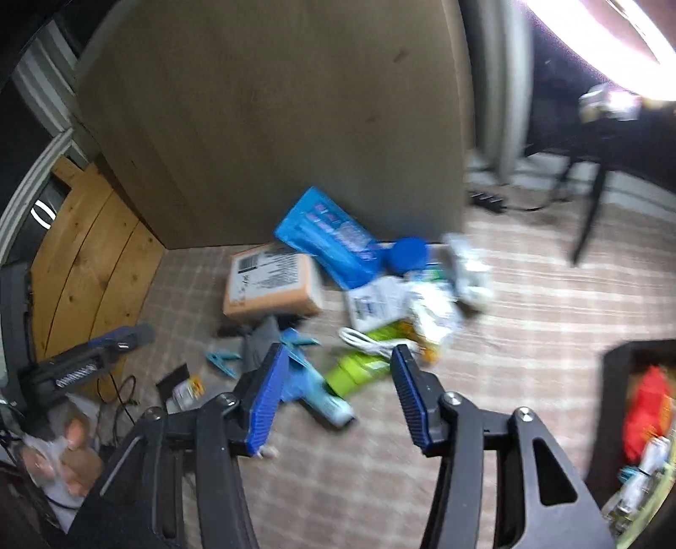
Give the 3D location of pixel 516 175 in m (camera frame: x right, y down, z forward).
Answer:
(0.247, -0.146, 0.277)

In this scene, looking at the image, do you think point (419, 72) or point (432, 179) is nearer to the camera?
point (419, 72)

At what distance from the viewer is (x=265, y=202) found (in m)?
0.295

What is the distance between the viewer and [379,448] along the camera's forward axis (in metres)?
0.200

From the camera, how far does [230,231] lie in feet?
1.169

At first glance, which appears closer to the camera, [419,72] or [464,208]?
[419,72]

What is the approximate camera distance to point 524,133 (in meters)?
0.213

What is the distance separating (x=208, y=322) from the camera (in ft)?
1.088

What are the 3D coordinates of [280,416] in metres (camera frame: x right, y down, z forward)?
(-0.061, 0.142, 0.241)

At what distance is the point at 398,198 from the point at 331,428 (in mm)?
235

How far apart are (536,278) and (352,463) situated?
10.49 inches

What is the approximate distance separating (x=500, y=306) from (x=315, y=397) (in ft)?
0.664

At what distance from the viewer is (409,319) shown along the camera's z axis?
230 mm

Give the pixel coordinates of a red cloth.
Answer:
[647,410]

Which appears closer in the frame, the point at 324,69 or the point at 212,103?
the point at 324,69

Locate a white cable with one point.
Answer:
[368, 342]

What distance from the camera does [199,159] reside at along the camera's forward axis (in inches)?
10.11

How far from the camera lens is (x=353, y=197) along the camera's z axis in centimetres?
25.9

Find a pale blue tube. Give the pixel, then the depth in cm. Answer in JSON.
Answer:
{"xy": [325, 397], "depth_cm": 22.3}

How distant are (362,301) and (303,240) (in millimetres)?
87

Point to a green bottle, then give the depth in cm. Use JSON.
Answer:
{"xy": [359, 372], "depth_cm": 22.1}
